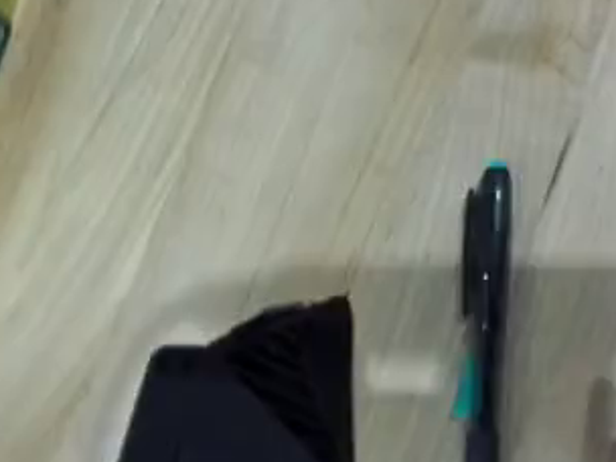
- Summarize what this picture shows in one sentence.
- A dark pen with teal accents lies on a light wooden surface, with a black ridged object, probably part of the gripper, at the bottom edge.
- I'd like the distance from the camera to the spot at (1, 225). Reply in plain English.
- About 30 cm.
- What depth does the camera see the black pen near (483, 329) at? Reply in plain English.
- About 25 cm from the camera.
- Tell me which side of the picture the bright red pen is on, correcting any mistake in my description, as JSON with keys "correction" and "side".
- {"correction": "The pen is black with teal parts, not bright red.", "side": "right"}
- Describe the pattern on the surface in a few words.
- Pale wood grain with darker streaks
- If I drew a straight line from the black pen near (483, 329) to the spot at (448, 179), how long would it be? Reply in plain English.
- They're about 6 cm apart.
